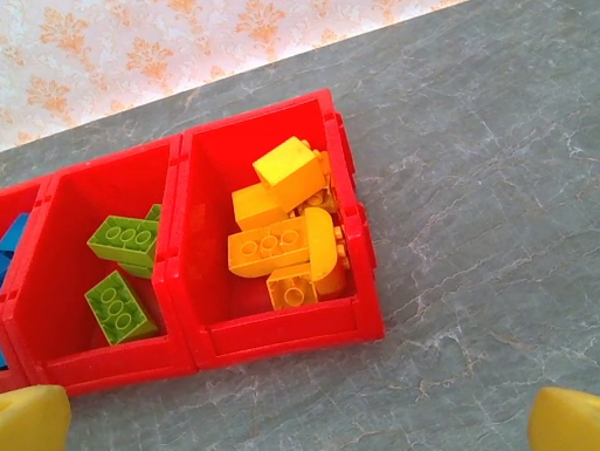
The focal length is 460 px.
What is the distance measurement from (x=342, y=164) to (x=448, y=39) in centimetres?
26.1

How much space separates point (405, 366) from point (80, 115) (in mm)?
532

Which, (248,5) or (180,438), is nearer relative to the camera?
(180,438)

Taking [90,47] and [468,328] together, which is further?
[90,47]

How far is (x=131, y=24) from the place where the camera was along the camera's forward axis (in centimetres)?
52.1

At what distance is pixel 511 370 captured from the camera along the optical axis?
0.862 feet

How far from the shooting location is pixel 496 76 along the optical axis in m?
0.414

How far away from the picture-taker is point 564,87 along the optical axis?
383mm

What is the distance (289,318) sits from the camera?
0.274 meters

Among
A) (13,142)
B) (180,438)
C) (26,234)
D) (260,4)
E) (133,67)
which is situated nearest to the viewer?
(180,438)

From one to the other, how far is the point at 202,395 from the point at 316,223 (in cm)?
14.3

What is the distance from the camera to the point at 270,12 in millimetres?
523

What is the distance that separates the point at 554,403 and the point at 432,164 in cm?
30.7

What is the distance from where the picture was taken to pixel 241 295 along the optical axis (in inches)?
13.44

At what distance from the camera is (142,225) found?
0.366 meters

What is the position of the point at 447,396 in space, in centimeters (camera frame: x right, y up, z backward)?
(8.7, -10.0, -26.5)

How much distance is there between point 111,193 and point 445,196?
0.910 feet

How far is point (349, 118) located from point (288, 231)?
0.155 meters

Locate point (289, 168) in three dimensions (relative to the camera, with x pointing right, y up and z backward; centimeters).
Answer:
(-0.7, 4.0, -32.3)

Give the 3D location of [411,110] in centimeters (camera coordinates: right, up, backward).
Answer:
(10.1, 10.4, -42.0)

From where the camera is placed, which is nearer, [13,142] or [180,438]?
[180,438]

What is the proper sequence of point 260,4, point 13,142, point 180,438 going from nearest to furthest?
point 180,438 → point 260,4 → point 13,142

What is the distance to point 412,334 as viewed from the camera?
0.964ft
